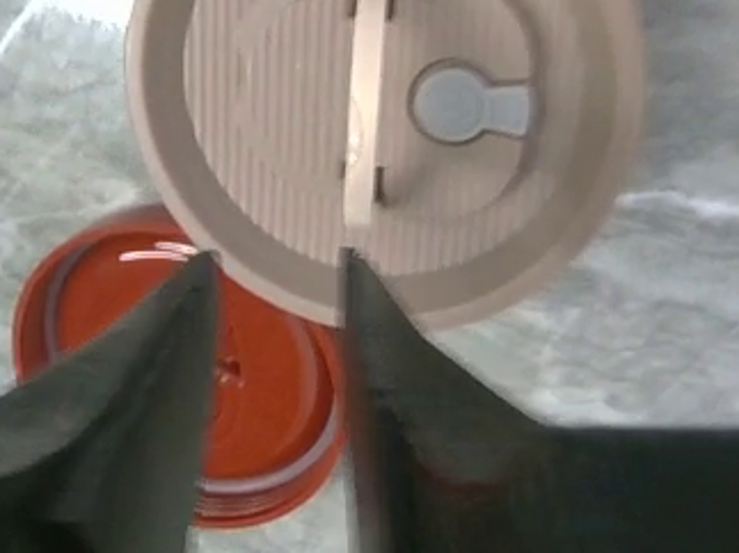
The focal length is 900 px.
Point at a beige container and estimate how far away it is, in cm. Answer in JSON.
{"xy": [385, 33], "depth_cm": 19.1}
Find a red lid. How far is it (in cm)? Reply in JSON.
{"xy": [277, 433], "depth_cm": 30.4}
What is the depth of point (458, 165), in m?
0.196
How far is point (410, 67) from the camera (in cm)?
19.2
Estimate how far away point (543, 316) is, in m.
0.273
